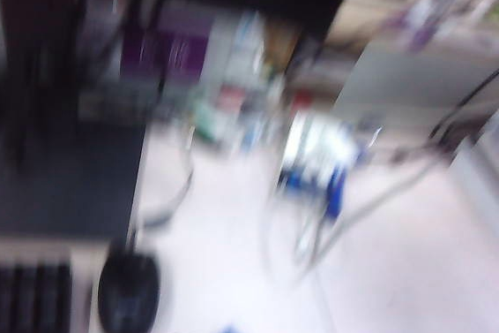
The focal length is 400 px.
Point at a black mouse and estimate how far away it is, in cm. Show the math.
Location: (130, 280)
Edges: (98, 292), (157, 304)
Apparent span = sqrt((157 - 98)**2 + (304 - 292)**2) = 60 px
True span ~ 5.9 cm
Distance from the camera = focal length * true span / apparent span = 400 * 5.9 / 60 = 39.3 cm
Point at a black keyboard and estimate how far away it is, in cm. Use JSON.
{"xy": [2, 318], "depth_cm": 35.4}
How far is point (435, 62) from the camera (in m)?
0.629
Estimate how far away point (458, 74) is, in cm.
65.2
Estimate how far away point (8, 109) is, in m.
0.505
